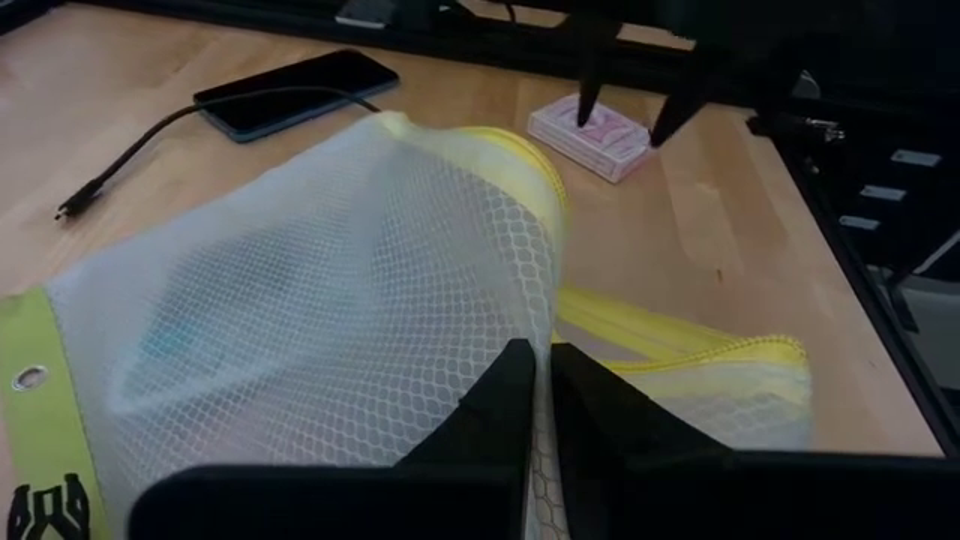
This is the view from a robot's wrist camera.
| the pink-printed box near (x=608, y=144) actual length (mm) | 97 |
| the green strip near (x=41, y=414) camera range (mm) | 216 |
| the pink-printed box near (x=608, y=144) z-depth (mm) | 391 |
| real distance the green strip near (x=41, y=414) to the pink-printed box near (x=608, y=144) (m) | 0.386 |
